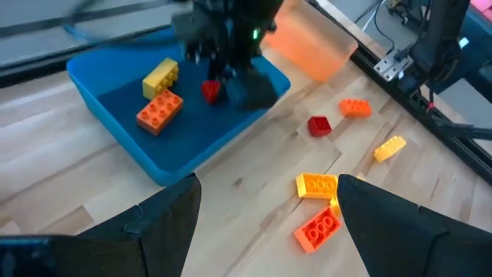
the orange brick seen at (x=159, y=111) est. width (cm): 3.6
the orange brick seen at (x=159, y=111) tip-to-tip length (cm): 6.7
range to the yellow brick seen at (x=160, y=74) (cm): 36.0
